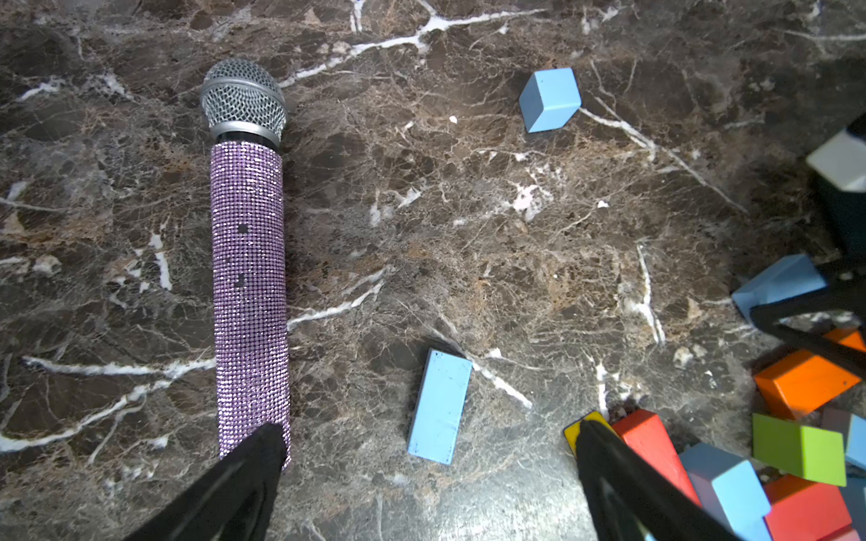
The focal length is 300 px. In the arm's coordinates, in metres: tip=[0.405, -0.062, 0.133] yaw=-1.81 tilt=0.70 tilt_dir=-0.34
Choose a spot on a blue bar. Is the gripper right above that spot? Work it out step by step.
Blue bar: pixel (439, 408)
Spot straight below the gripper: (410, 381)
Error right in the picture ≈ 0.018 m
Error up in the picture ≈ -0.014 m
Picture right, in the arm's axes = (cos(yaw), sin(yaw)) = (cos(-1.81), sin(-1.81)) = (-0.237, -0.972)
Picture up, in the arm's axes = (-sin(yaw), cos(yaw)) = (0.972, -0.237)
Move = error right × picture right + error up × picture up = 0.018 × (-0.237, -0.972) + (-0.014) × (0.972, -0.237) = (-0.018, -0.014) m
Goal = tip + move = (0.405, -0.062) + (-0.018, -0.014) = (0.387, -0.076) m
Distance to move = √((-0.018)² + (-0.014)²) = 0.023 m
Lined up (within 0.02 m)? 0.023 ≥ 0.02, so no
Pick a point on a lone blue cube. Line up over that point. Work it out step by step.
Lone blue cube: pixel (550, 98)
Spot straight below the gripper: (410, 381)
Error right in the picture ≈ 0.099 m
Error up in the picture ≈ 0.187 m
Picture right, in the arm's axes = (cos(yaw), sin(yaw)) = (cos(-1.81), sin(-1.81)) = (-0.237, -0.972)
Picture up, in the arm's axes = (-sin(yaw), cos(yaw)) = (0.972, -0.237)
Move = error right × picture right + error up × picture up = 0.099 × (-0.237, -0.972) + 0.187 × (0.972, -0.237) = (0.158, -0.141) m
Goal = tip + move = (0.405, -0.062) + (0.158, -0.141) = (0.563, -0.203) m
Distance to move = √(0.158² + (-0.141)²) = 0.212 m
Already lined up (within 0.02 m)? 0.212 ≥ 0.02, so no
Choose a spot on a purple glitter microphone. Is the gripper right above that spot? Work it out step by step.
Purple glitter microphone: pixel (247, 261)
Spot straight below the gripper: (410, 381)
Error right in the picture ≈ -0.095 m
Error up in the picture ≈ 0.066 m
Picture right, in the arm's axes = (cos(yaw), sin(yaw)) = (cos(-1.81), sin(-1.81)) = (-0.237, -0.972)
Picture up, in the arm's axes = (-sin(yaw), cos(yaw)) = (0.972, -0.237)
Move = error right × picture right + error up × picture up = -0.095 × (-0.237, -0.972) + 0.066 × (0.972, -0.237) = (0.087, 0.077) m
Goal = tip + move = (0.405, -0.062) + (0.087, 0.077) = (0.492, 0.015) m
Distance to move = √(0.087² + 0.077²) = 0.116 m
Lined up (within 0.02 m)? 0.116 ≥ 0.02, so no
